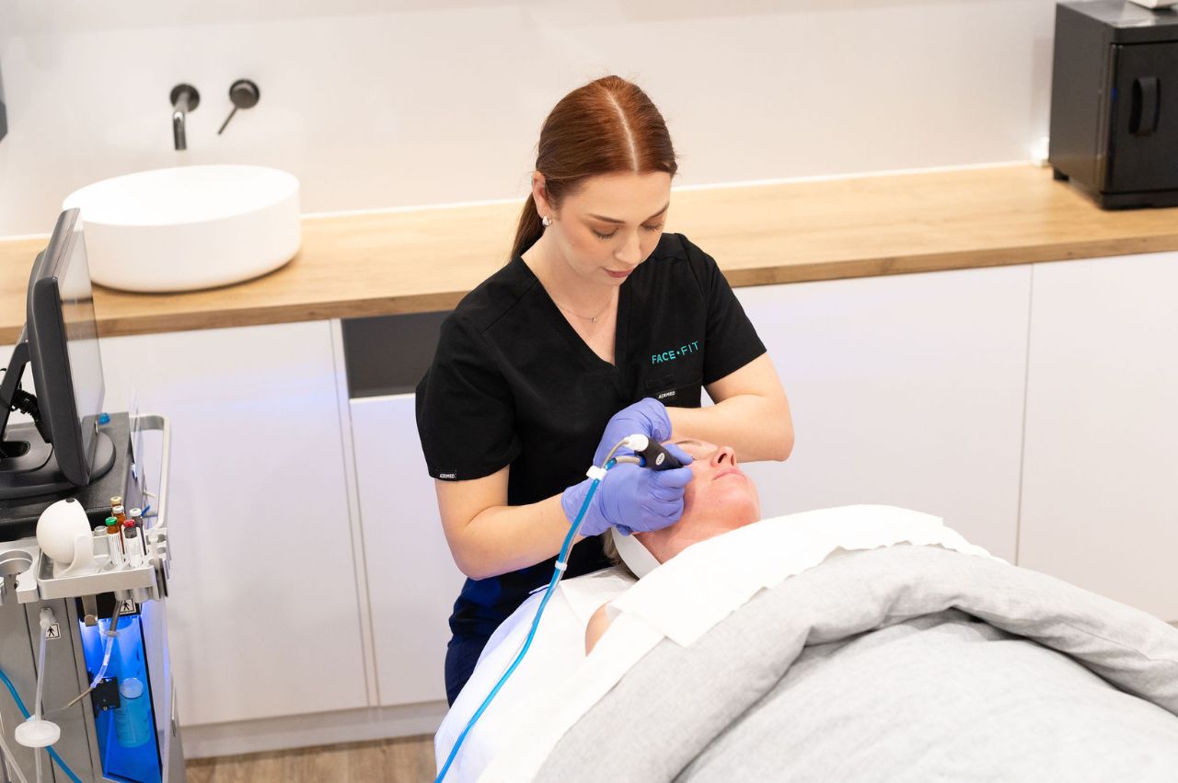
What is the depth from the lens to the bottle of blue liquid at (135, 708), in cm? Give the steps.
Opposite edges: (130, 677), (135, 747)
True size across the view ≈ 8.4 cm
Apparent size = sqrt((135 - 130)^2 + (747 - 677)^2) = 70 px
Focal length ≈ 1360 px
Distance from the camera = focal length * true size / apparent size = 1360 * 8.4 / 70 = 163.2 cm
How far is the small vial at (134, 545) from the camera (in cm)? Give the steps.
Opposite edges: (129, 517), (137, 566)
True size across the view ≈ 5.5 cm
Apparent size = sqrt((137 - 129)^2 + (566 - 517)^2) = 50 px
Distance from the camera = focal length * true size / apparent size = 1360 * 5.5 / 50 = 149.6 cm
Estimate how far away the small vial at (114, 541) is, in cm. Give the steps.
Opposite edges: (112, 516), (118, 567)
True size across the view ≈ 5.6 cm
Apparent size = sqrt((118 - 112)^2 + (567 - 516)^2) = 51 px
Distance from the camera = focal length * true size / apparent size = 1360 * 5.6 / 51 = 149.3 cm
